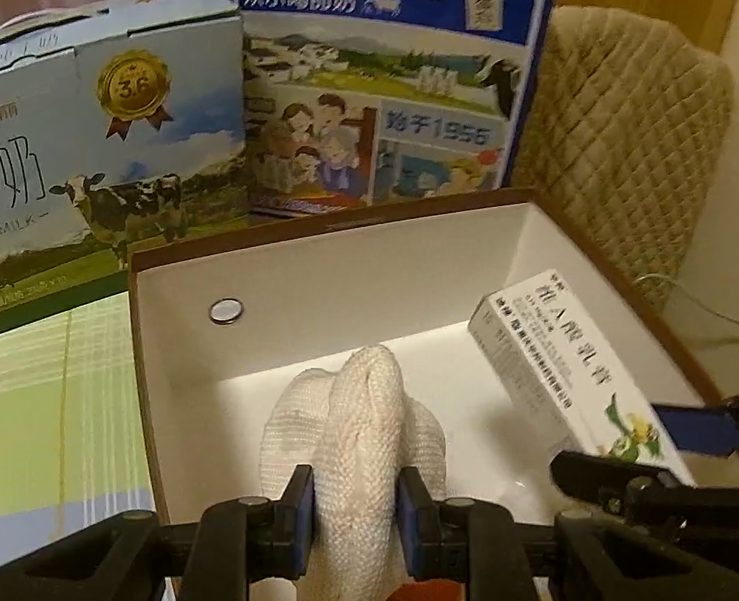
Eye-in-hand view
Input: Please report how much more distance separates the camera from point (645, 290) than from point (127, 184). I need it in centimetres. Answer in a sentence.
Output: Point (645, 290) sits 43.0 cm further back.
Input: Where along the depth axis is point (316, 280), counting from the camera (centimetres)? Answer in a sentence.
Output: The depth is 30.5 cm.
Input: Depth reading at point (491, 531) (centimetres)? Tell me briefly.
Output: Somewhere near 8.6 cm.
